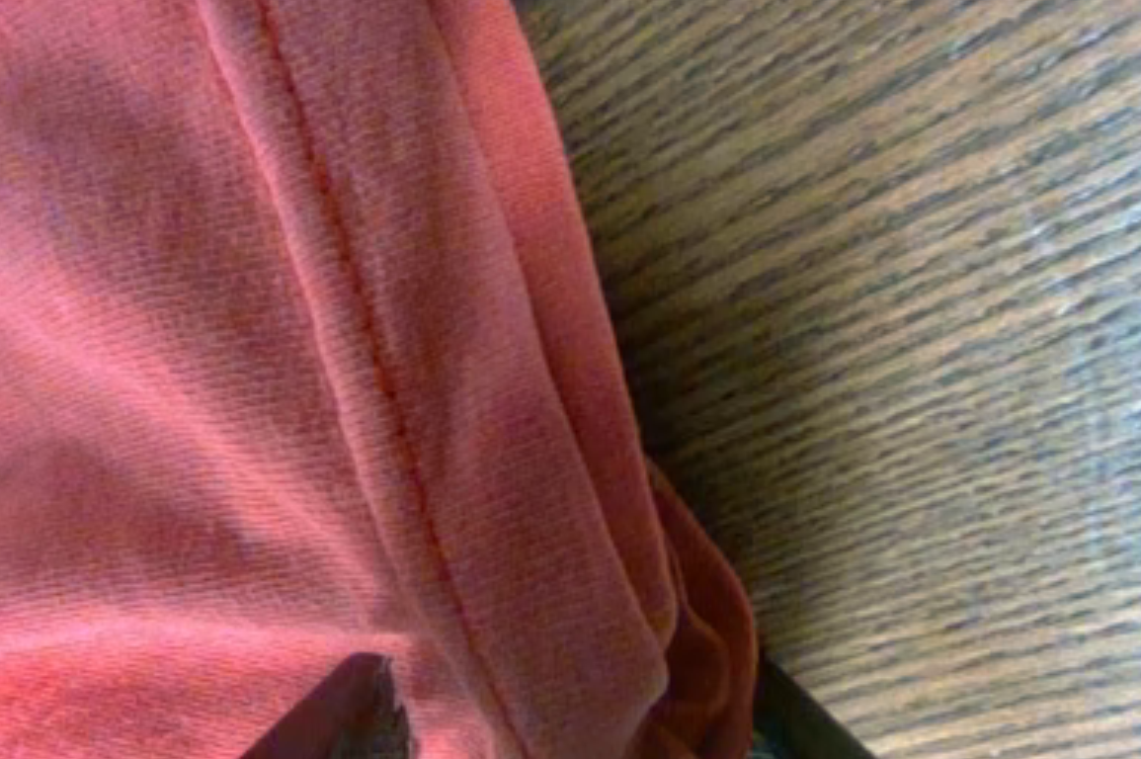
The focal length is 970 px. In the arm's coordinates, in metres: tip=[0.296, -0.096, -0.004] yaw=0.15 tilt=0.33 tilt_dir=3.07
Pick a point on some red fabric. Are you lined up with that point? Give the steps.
Red fabric: at (125, 419)
Going straight down, the gripper lands at: (552, 705)
Gap right in the picture ≈ -0.046 m
Gap up in the picture ≈ 0.025 m
Picture right, in the arm's axes = (cos(yaw), sin(yaw)) = (cos(0.15), sin(0.15)) = (0.989, 0.149)
Picture up, in the arm's axes = (-sin(yaw), cos(yaw)) = (-0.149, 0.989)
Move = gap right × picture right + gap up × picture up = -0.046 × (0.989, 0.149) + 0.025 × (-0.149, 0.989) = (-0.049, 0.018) m
Goal = tip + move = (0.296, -0.096) + (-0.049, 0.018) = (0.247, -0.078) m
Distance to move = √((-0.049)² + 0.018²) = 0.052 m
Lined up (within 0.02 m)? 0.052 ≥ 0.02, so no
